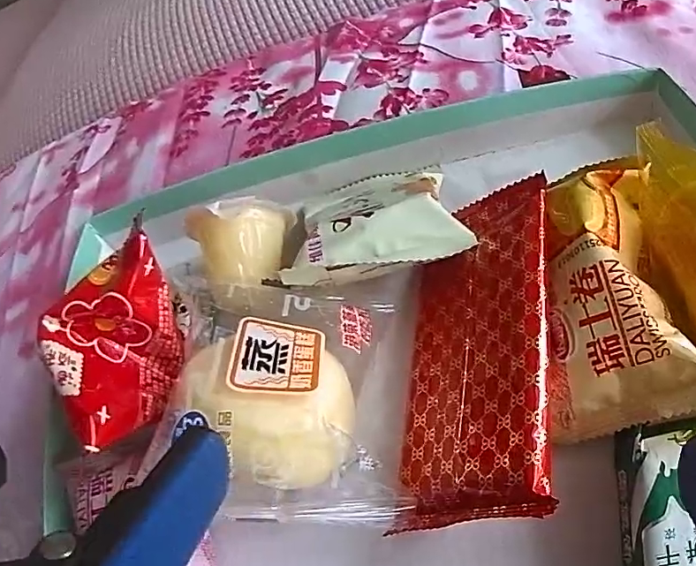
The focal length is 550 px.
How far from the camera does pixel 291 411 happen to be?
141mm

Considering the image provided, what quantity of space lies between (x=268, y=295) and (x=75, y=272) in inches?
4.61

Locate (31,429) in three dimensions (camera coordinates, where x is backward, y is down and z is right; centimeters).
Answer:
(-22.9, 7.1, -15.9)

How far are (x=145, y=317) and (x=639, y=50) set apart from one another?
0.941ft

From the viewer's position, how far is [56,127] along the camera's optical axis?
403 millimetres

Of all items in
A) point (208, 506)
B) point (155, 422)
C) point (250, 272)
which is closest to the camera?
point (208, 506)

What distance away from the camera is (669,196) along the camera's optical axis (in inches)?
6.32

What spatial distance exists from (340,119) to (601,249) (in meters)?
0.170

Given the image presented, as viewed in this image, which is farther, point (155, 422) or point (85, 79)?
point (85, 79)

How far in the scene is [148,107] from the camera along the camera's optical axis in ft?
1.128

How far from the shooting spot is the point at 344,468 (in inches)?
5.70

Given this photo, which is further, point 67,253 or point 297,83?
point 297,83

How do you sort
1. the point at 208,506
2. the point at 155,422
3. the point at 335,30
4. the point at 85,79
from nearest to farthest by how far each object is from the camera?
the point at 208,506, the point at 155,422, the point at 335,30, the point at 85,79

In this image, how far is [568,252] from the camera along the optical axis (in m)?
0.160

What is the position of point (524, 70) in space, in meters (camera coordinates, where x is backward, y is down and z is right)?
(-0.271, -0.118, 0.094)

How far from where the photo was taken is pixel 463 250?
17.9 centimetres

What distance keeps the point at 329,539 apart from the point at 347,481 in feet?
0.126

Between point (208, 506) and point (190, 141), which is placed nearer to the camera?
point (208, 506)

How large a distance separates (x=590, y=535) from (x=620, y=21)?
0.952 ft

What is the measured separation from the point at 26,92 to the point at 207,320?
42.8 centimetres

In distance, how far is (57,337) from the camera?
0.507 feet

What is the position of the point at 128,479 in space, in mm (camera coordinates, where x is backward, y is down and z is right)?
(-163, 64, -75)

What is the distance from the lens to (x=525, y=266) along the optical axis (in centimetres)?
16.3
